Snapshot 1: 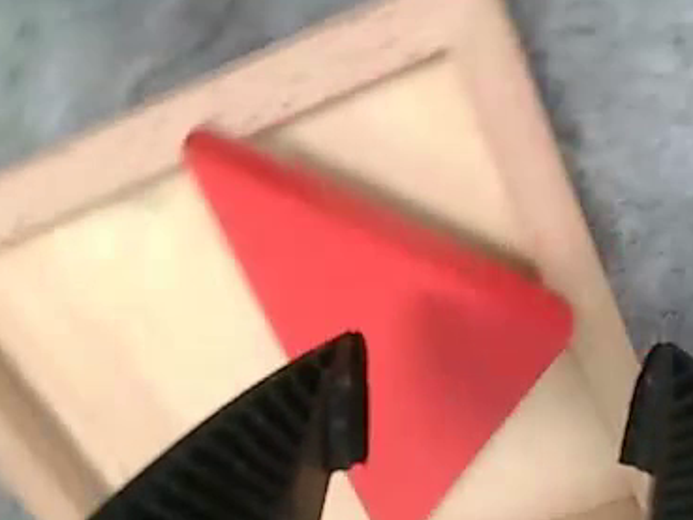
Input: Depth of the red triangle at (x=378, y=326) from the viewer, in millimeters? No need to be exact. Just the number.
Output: 155
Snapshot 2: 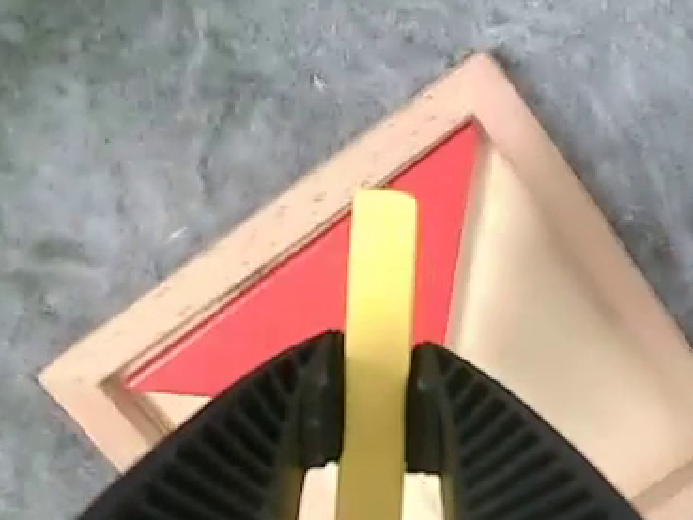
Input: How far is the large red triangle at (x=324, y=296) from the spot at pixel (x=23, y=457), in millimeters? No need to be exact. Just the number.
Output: 85
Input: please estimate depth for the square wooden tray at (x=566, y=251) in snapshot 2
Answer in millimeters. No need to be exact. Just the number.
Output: 195
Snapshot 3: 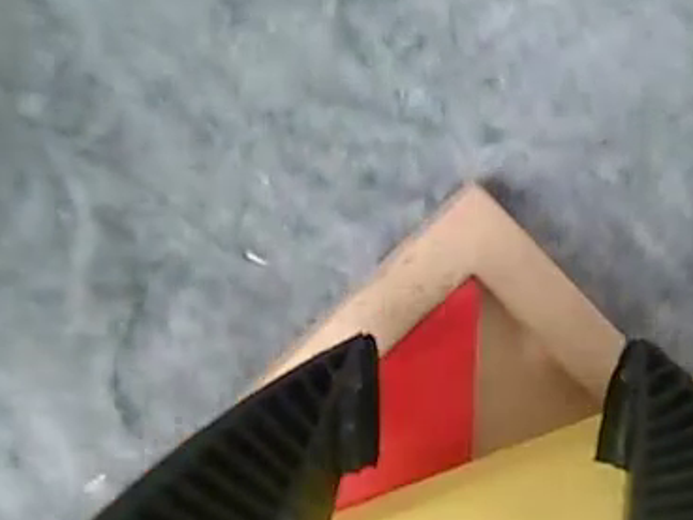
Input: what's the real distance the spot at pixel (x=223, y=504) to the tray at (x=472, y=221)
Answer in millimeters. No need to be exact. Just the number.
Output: 58
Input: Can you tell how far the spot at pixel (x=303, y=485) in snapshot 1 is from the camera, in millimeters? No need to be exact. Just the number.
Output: 104
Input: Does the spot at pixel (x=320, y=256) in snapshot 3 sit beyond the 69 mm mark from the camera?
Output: Yep.
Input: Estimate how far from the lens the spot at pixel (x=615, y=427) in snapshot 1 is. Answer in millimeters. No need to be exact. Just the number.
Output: 172
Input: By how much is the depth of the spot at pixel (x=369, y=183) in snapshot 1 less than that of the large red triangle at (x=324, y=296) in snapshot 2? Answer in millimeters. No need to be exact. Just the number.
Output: 43
